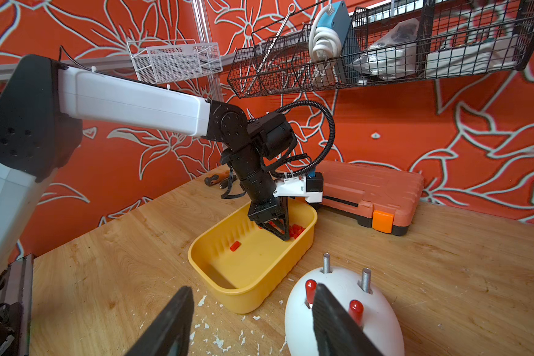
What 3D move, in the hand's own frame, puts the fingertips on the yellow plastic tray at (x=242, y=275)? left: 2.3 cm, down: 24.0 cm, forward: 21.0 cm
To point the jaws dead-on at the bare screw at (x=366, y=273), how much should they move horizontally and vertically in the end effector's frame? right: 11.1 cm, down: 8.0 cm
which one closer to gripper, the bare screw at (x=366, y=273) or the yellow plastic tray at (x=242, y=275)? bare screw
